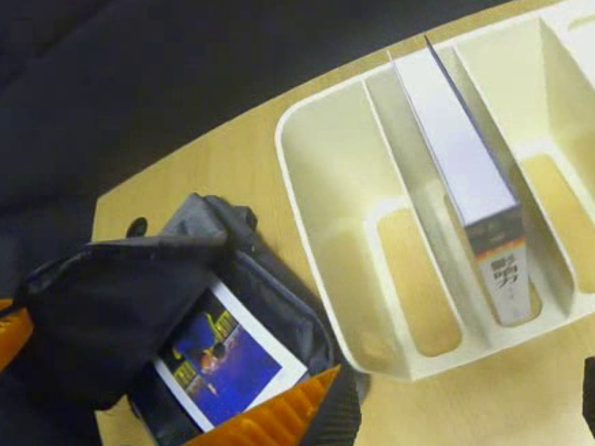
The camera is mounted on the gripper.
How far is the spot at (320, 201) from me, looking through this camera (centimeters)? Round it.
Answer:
I'd estimate 38 cm.
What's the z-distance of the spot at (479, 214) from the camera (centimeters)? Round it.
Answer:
Looks like 17 cm.
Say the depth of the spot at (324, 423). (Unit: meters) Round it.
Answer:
Estimated at 0.12 m.
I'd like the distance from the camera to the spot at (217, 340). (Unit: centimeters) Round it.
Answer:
45 cm or so.
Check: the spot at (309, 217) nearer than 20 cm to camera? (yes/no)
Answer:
no
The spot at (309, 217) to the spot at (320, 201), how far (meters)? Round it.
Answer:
Best guess: 0.04 m.
